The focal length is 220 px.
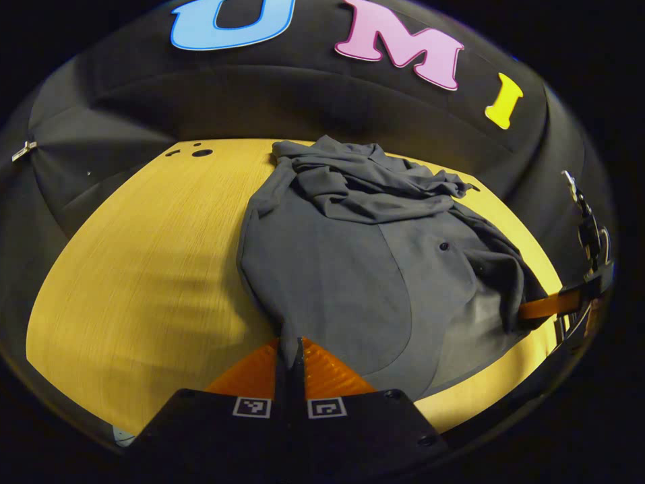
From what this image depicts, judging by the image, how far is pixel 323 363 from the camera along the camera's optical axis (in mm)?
106

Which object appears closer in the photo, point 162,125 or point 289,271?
point 289,271

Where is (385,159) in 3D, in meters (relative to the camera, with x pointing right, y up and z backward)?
(0.179, 0.254, -0.535)

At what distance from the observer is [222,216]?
0.280 meters

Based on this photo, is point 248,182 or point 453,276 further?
point 248,182

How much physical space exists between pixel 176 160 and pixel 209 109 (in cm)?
18.8

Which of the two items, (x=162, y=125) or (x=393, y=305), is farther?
(x=162, y=125)

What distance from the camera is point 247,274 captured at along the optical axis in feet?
0.657

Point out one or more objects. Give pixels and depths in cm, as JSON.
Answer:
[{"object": "yellow wooden table", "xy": [143, 269], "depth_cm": 18.9}, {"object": "sleeves", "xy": [359, 182], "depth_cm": 34.3}, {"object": "small dark button", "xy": [443, 247], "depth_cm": 29.2}, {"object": "shirt", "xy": [345, 269], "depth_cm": 24.5}]

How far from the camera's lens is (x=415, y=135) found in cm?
53.2

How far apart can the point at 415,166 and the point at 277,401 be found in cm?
58.5

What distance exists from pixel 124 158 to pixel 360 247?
724 millimetres

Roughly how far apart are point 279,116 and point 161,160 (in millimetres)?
341

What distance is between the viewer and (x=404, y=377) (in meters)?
0.156

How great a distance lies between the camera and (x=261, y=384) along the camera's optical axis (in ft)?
0.259

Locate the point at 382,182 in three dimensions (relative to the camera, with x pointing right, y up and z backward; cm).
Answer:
(10.6, 11.7, -35.4)

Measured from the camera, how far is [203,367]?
135 millimetres

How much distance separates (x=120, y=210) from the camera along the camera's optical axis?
25.5cm
